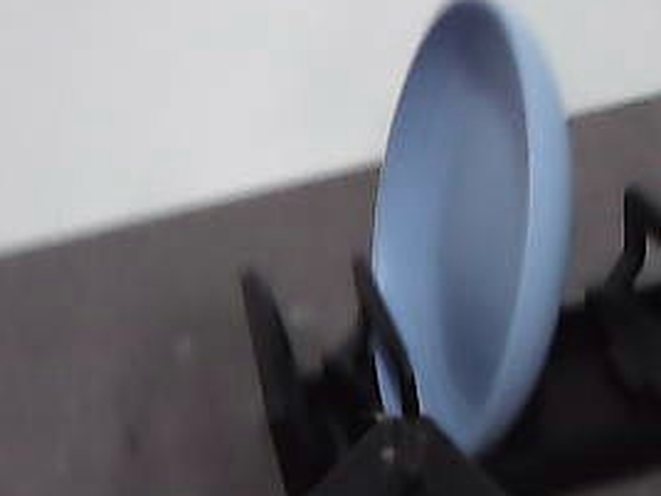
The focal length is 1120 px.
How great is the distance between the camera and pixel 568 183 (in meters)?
0.38

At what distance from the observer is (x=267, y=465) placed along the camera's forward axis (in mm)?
509

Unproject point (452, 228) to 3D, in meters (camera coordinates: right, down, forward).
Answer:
(0.055, -0.009, 0.505)

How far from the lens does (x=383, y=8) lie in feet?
2.54

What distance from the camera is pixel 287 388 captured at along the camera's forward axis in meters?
0.43

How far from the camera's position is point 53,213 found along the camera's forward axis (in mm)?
786

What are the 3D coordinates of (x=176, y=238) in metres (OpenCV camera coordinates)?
(-0.101, -0.007, 0.746)

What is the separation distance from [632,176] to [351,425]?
308mm

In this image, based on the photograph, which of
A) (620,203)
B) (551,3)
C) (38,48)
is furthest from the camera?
(551,3)

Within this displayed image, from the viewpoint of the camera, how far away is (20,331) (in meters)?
0.67

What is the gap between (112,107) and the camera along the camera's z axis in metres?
0.76

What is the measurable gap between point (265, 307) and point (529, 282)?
0.15m

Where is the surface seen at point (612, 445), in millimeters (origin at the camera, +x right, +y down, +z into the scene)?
(114, 80, 446)

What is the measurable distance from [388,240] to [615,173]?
0.24 metres

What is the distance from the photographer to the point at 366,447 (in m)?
0.12

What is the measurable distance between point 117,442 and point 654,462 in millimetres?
254

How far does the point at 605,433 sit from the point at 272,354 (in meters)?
0.14

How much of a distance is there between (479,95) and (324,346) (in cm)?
17.6

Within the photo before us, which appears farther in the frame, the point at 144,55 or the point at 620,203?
the point at 144,55

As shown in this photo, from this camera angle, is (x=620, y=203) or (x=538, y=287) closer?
(x=538, y=287)

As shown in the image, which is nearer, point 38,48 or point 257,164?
point 38,48

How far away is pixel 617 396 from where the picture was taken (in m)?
0.49

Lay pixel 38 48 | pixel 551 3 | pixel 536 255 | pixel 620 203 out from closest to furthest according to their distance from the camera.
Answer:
pixel 536 255, pixel 620 203, pixel 38 48, pixel 551 3
